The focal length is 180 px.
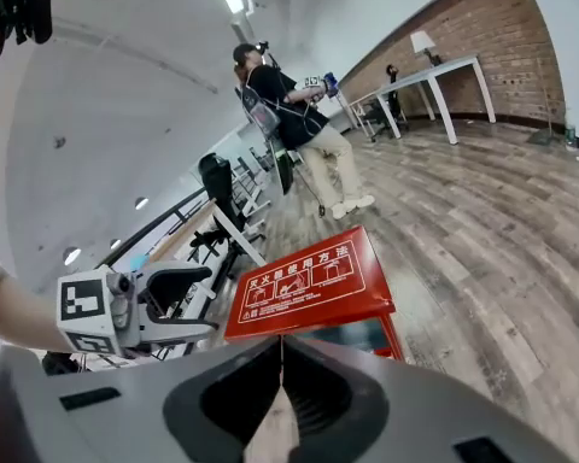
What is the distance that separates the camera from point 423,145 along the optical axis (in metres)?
1.750

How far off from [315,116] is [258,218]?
7.111 feet

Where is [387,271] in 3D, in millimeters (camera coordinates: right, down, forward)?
(516, 205, 875)

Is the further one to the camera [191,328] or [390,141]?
[390,141]

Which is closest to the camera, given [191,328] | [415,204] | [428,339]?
[191,328]

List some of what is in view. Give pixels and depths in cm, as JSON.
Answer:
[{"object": "box", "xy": [308, 286], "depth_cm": 34.3}]

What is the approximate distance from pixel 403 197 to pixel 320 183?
681 millimetres

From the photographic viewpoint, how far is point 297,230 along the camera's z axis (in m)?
1.873

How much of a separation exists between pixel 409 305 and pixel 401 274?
187 millimetres

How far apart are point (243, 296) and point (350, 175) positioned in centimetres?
130.1

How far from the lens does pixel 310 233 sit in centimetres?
166.7

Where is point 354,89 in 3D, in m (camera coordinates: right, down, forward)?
(1.634, -3.603, 3.913)

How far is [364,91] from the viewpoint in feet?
11.577

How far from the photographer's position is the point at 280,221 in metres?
2.377

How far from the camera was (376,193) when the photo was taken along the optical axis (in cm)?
155.0

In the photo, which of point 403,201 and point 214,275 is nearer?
point 403,201

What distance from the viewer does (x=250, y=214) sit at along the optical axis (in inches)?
142.66

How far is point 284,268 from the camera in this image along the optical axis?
423 millimetres
